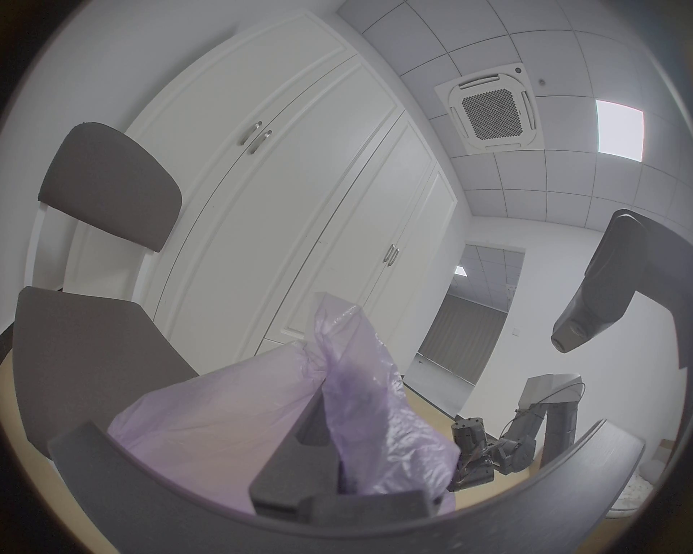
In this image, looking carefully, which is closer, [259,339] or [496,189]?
[259,339]

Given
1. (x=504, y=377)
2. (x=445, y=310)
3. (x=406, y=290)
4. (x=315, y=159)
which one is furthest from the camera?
(x=445, y=310)

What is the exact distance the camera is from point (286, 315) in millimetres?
719

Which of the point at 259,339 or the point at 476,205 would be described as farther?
the point at 476,205

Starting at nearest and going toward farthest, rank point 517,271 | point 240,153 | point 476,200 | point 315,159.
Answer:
point 240,153 < point 315,159 < point 476,200 < point 517,271

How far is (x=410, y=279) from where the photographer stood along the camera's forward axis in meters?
1.115

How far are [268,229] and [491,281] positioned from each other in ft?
17.491

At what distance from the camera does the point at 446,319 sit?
5.801 m

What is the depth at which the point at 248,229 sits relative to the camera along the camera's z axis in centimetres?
56.8

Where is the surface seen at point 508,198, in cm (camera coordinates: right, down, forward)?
(218.8, -107.4, 189.7)

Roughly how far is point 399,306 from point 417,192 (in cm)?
68.4

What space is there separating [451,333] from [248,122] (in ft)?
21.437

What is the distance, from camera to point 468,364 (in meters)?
4.786

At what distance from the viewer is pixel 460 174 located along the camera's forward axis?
2.133m

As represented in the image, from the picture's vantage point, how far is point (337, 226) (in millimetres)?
751

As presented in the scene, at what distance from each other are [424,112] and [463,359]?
620.1 cm

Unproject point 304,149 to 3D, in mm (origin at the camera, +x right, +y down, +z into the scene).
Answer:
(-154, -468, 593)

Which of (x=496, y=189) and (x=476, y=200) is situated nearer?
(x=496, y=189)

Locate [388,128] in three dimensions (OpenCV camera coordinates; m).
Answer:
(0.210, -0.744, 0.764)

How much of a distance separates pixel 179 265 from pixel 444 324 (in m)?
6.717

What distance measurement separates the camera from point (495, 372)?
1689mm

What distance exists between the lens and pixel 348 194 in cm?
74.2

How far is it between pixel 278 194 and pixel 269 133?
215 millimetres
